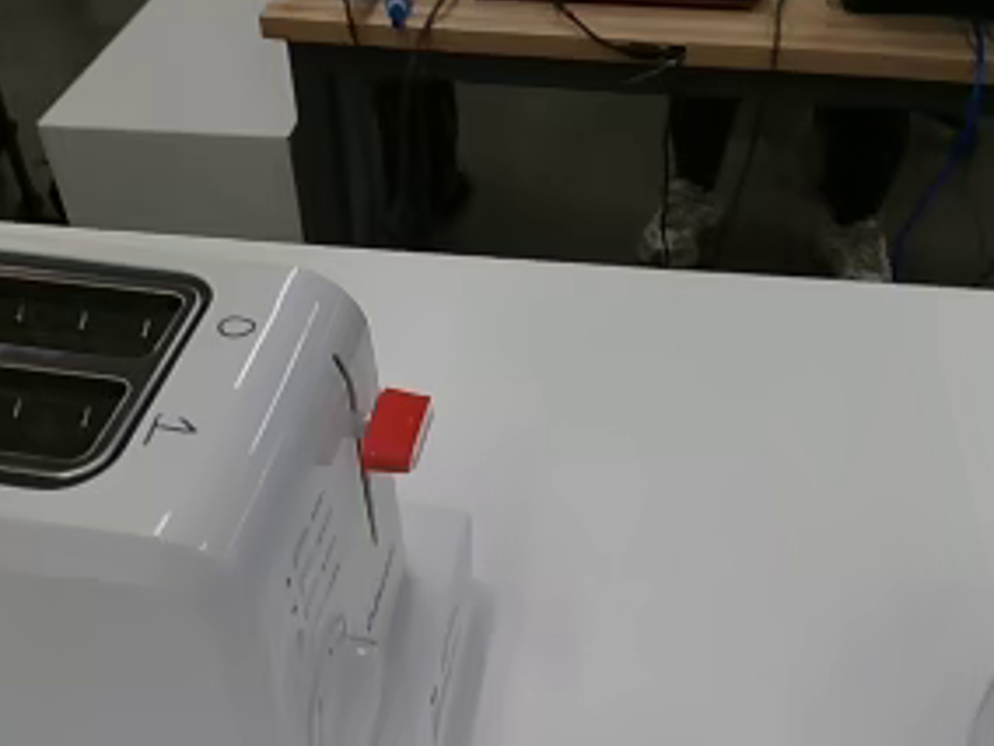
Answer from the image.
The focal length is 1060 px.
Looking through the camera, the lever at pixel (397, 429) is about 39 cm away.
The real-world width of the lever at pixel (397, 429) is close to 2 cm.
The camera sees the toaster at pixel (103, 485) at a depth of 32 cm.
